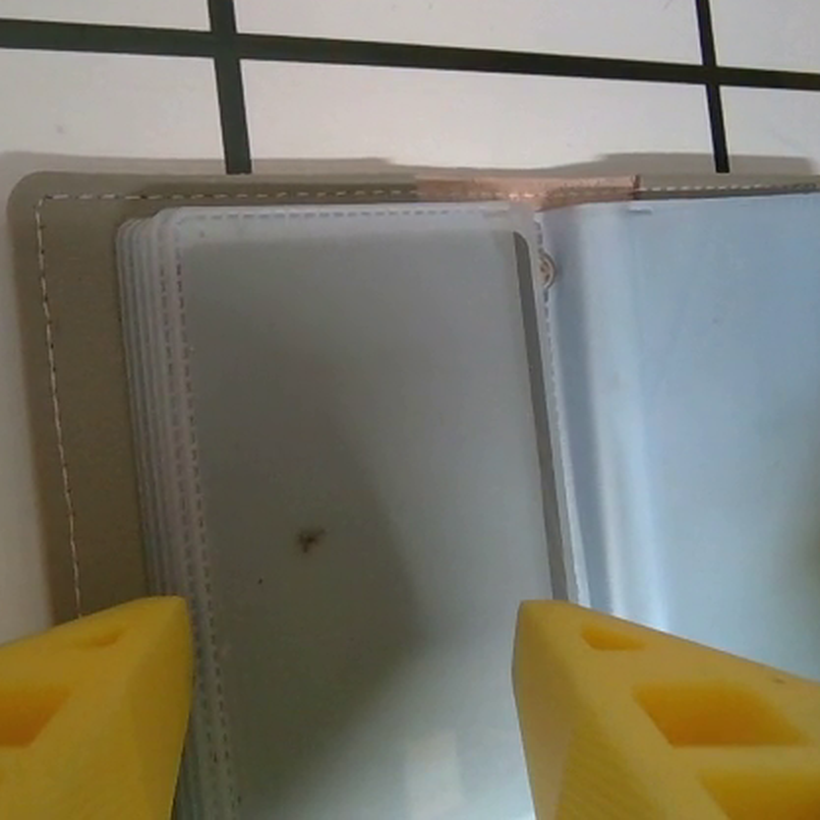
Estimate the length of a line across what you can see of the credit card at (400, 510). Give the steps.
Real size ≈ 5.9 cm
Edges: (141, 526), (544, 502)
Size in pixels = √((544 - 141)² + (526 - 502)²) = 404 px
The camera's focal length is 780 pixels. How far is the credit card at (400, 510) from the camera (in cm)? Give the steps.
Depth = focal length × real size / size in pixels = 780 × 5.9 / 404 = 11.4 cm
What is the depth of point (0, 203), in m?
0.10
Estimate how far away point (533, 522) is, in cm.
11.7
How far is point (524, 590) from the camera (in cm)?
11.5
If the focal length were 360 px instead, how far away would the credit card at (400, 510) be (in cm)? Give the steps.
Depth = focal length × real size / size in pixels = 360 × 5.9 / 404 = 5.3 cm
